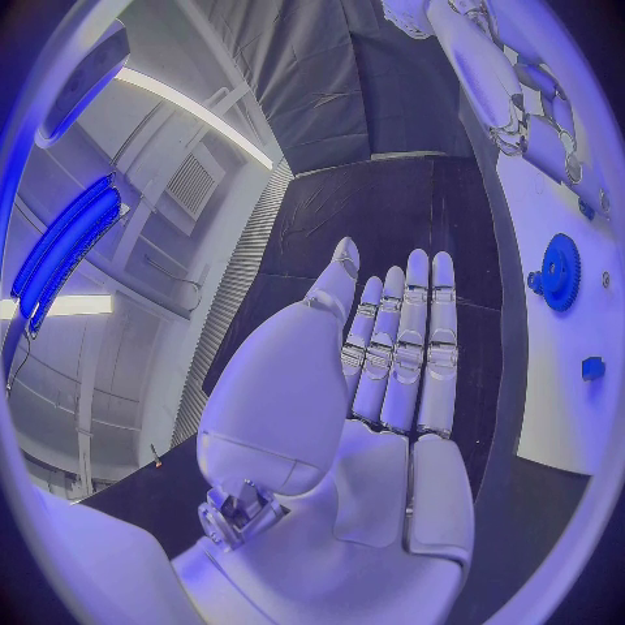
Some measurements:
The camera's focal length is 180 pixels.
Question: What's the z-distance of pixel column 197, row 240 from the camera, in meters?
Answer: 1.548

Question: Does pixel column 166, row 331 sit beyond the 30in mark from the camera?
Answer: yep

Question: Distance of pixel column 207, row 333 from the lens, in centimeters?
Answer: 119.5

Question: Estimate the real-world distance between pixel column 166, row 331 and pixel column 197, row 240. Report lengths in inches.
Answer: 31.7

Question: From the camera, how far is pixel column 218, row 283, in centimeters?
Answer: 135.3

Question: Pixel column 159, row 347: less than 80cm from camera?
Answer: nope

